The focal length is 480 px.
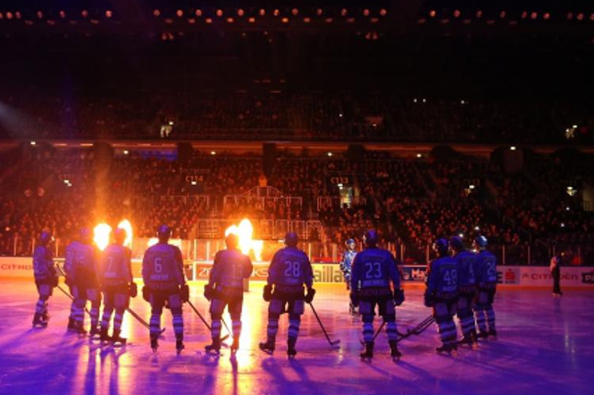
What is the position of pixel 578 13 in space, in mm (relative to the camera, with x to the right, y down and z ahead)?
(11706, -7646, 22801)

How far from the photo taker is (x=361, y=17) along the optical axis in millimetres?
21291

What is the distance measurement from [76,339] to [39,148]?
1010 inches

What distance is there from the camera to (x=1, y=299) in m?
14.0

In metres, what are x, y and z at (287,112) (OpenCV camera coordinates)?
(-0.73, -5.42, 32.13)

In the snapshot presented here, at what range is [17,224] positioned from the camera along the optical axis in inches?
988

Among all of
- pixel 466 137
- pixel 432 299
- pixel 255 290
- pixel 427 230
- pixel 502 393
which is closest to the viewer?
pixel 502 393

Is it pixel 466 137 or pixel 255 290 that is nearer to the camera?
pixel 255 290

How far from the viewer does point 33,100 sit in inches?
1218

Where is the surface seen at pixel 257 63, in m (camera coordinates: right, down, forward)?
(-2.50, -7.97, 29.75)

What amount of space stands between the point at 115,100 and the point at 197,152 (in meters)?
6.67

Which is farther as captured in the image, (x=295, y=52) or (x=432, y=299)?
(x=295, y=52)

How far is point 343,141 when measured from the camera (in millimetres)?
31022

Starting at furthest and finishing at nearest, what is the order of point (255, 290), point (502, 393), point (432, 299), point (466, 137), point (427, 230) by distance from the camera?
point (466, 137) > point (427, 230) > point (255, 290) > point (432, 299) > point (502, 393)

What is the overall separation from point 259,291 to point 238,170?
37.4 ft

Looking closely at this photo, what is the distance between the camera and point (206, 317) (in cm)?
1231

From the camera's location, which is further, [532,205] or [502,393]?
[532,205]

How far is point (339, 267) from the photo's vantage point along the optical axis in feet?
77.5

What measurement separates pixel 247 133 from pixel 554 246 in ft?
58.1

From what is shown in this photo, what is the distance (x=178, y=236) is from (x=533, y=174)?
22164 mm

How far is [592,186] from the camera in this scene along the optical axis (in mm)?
32427

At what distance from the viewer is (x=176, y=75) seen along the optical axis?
31851mm

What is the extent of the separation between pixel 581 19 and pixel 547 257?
10570 millimetres
